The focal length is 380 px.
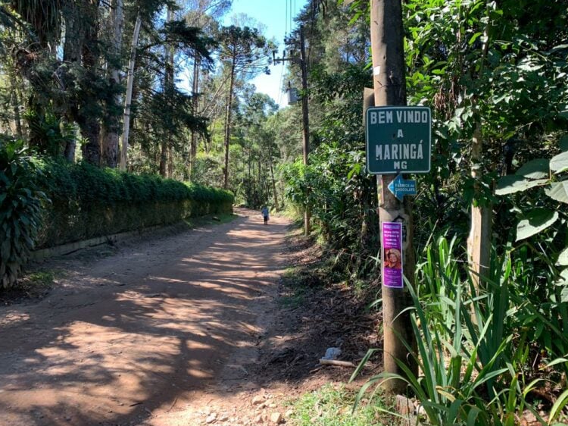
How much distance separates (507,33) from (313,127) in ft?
86.7

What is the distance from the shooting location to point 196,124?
20.9 metres

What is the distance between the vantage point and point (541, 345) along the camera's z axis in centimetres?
292

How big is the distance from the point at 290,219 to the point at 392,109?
3230 cm

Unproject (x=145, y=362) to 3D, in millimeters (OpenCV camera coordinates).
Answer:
(-1547, 1674, 4307)

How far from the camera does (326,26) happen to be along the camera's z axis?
2444cm

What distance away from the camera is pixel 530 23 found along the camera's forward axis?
142 inches

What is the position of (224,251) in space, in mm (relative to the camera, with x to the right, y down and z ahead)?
(-2111, 1358, 13647)

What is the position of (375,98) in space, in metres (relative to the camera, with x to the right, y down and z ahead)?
(0.70, -0.88, 2.95)

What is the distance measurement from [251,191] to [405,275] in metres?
68.7

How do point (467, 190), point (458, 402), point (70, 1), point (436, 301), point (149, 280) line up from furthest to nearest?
point (70, 1) > point (149, 280) > point (436, 301) > point (467, 190) > point (458, 402)

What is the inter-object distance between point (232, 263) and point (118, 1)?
42.4 ft

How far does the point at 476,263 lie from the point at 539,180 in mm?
1315

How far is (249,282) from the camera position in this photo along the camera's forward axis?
28.7 feet

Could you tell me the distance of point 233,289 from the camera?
797 centimetres

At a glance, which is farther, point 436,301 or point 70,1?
point 70,1

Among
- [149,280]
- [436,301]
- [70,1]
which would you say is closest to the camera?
[436,301]

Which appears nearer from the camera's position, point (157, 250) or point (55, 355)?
point (55, 355)

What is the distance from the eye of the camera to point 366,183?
277 inches

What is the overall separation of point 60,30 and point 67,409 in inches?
409

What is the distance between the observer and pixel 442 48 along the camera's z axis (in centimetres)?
448

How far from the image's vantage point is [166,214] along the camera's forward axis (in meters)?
18.8

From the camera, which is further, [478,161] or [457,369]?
[478,161]
